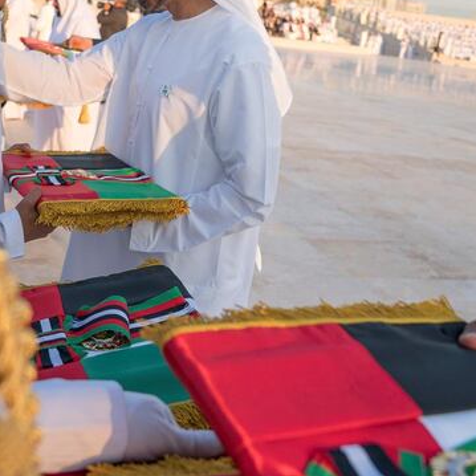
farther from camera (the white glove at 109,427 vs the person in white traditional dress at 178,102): the person in white traditional dress
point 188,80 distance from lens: 198 cm
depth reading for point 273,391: 83 cm
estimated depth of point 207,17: 207 cm
